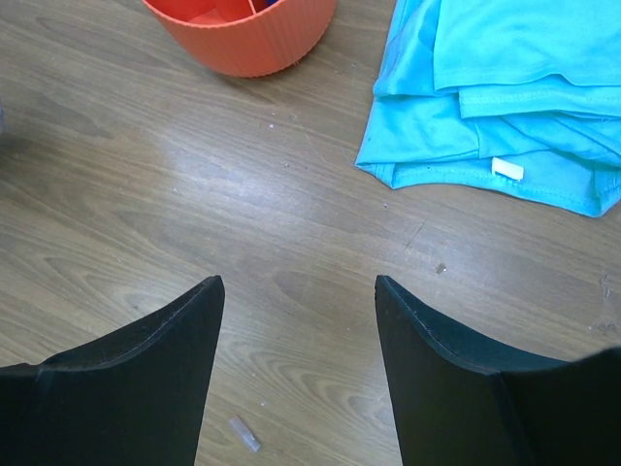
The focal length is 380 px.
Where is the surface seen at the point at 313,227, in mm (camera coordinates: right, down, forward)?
(1, -6, 322)

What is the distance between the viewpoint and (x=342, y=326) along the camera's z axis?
12.33 inches

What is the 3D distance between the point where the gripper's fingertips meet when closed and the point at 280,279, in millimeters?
176

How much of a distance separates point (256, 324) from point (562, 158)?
11.04 inches

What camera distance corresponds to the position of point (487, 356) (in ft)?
0.231

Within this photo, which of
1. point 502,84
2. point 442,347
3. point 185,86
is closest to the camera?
point 442,347

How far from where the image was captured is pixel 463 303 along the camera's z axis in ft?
0.987

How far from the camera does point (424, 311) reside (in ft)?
0.341

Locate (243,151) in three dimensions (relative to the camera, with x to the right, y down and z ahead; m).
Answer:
(-0.062, -0.073, 0.336)

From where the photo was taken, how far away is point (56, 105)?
36.6 cm

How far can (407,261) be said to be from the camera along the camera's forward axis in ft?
1.015

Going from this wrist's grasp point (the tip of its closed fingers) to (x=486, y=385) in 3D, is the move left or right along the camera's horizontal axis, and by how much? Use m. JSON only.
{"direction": "right", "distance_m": 0.031}

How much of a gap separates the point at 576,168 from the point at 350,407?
0.260m

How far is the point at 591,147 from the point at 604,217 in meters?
0.057

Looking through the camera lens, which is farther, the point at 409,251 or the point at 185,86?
the point at 185,86

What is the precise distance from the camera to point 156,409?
87mm

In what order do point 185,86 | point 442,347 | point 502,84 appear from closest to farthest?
point 442,347 → point 502,84 → point 185,86

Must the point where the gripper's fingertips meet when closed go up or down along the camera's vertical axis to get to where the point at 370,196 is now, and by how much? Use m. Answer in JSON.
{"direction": "up", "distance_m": 0.052}

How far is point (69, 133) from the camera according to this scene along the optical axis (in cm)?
36.2

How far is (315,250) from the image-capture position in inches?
12.62

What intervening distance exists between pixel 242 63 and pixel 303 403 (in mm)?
276

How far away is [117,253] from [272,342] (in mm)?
163

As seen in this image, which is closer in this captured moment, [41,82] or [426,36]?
[426,36]

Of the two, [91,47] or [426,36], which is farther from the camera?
[91,47]

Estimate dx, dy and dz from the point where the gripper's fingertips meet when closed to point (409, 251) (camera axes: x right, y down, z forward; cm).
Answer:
(8.5, -0.6, 16.1)

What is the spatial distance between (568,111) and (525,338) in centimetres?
17.3

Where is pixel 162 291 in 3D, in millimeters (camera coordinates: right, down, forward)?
(-134, 50, 337)
